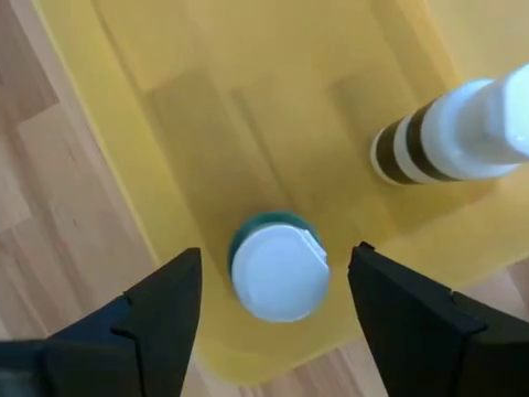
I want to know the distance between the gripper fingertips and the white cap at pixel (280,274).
1.2 centimetres
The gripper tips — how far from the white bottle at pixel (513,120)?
7.4 centimetres
